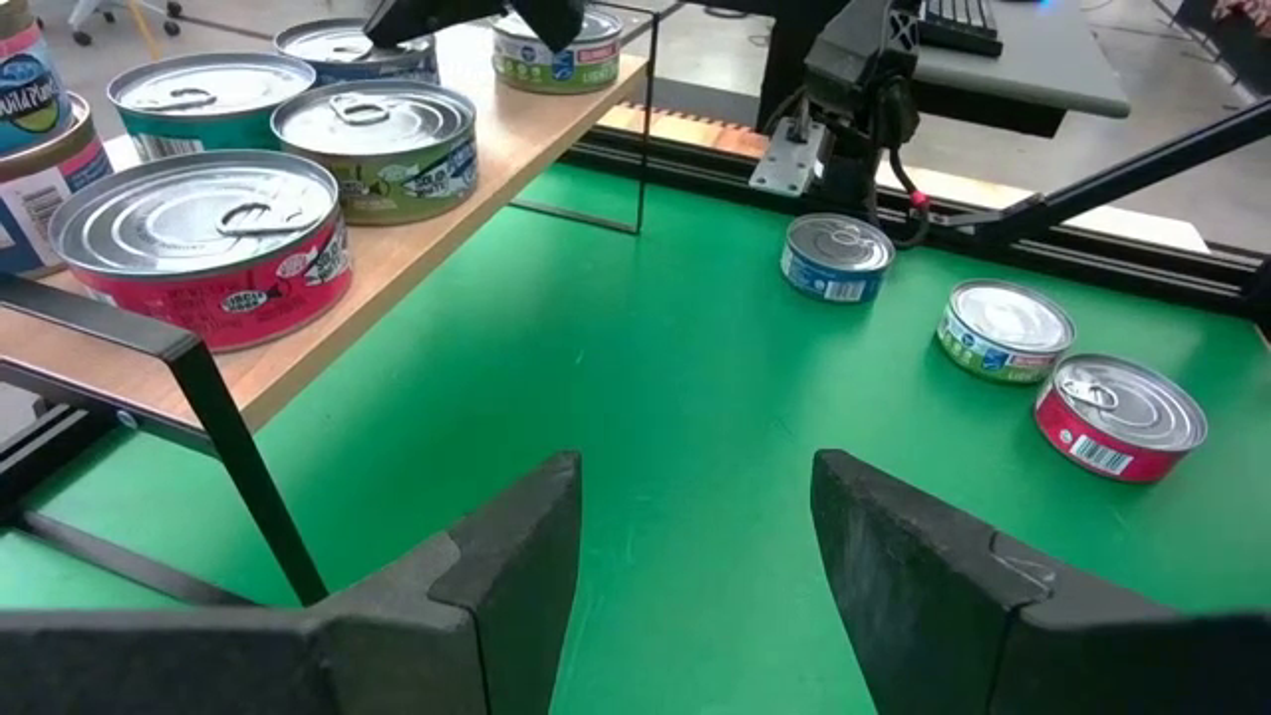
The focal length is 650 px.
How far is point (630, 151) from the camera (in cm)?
65.2
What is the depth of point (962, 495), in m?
0.373
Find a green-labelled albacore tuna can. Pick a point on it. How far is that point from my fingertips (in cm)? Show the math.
Where the fingertips would meet: pixel (701, 475), depth ≈ 11.0 cm
Green-labelled albacore tuna can: pixel (576, 70), depth ≈ 39.4 cm
Forward = object depth - fingertip depth = 39.4 - 11.0 = 28.4 cm
Right of the fingertips ≈ -5.0 cm
Down from the fingertips ≈ -19.9 cm
Total distance = sqrt(forward^2 + right^2 + down^2) = sqrt(28.4^2 + (-5.0)^2 + (-19.9)^2) = 35.0 cm
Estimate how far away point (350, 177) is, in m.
0.258
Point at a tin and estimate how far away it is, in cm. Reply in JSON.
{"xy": [195, 100], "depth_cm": 28.6}
